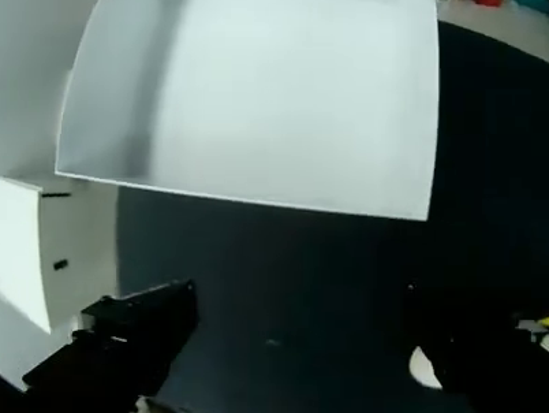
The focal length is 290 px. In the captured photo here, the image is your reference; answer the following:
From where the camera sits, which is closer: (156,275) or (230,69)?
(230,69)

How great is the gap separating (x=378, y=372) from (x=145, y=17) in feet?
2.06

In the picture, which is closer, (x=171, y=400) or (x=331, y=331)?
(x=331, y=331)

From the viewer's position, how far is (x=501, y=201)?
0.31 meters

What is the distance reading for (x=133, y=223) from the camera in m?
0.40

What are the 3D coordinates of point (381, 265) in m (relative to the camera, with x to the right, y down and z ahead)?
(0.134, 0.077, 0.344)

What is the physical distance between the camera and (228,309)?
0.38 m

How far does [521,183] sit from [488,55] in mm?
198

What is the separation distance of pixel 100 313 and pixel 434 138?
229 mm

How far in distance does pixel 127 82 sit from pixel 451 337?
0.44 meters

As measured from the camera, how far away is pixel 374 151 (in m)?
0.33

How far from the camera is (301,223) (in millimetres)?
356

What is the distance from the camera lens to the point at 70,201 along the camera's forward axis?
2.476 feet

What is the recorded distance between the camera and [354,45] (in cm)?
32.5

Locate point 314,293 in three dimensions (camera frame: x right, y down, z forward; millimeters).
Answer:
(51, 113, 360)

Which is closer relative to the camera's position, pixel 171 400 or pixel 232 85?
pixel 232 85

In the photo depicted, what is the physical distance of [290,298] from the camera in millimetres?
366
